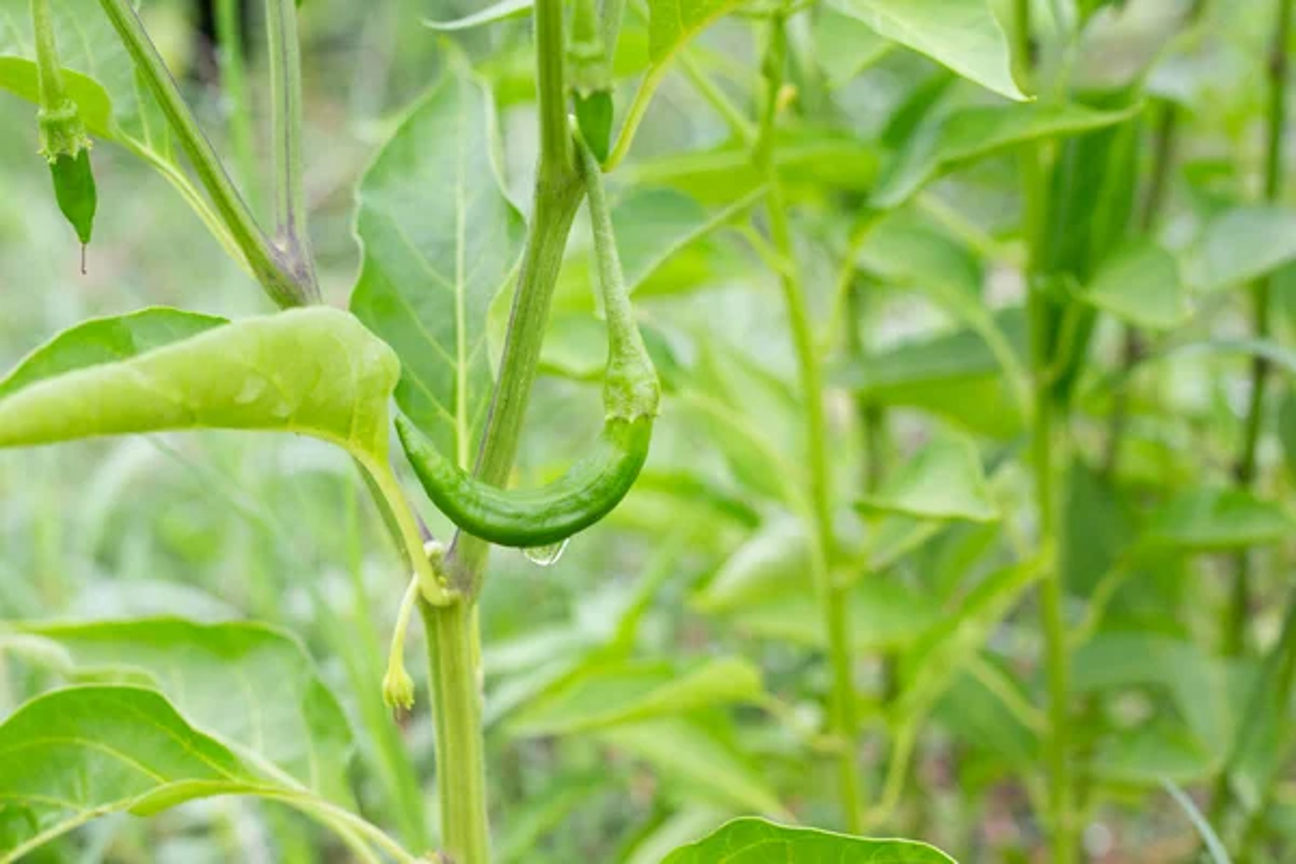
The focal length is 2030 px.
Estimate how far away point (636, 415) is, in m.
0.323
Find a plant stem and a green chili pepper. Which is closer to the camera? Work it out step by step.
Plant stem: pixel (813, 443), depth ≈ 50.1 cm
Green chili pepper: pixel (603, 456), depth ≈ 32.5 cm
Comparison: 32.5 < 50.1
Closer to the camera: green chili pepper
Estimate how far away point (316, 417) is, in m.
0.322
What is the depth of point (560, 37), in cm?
32.3
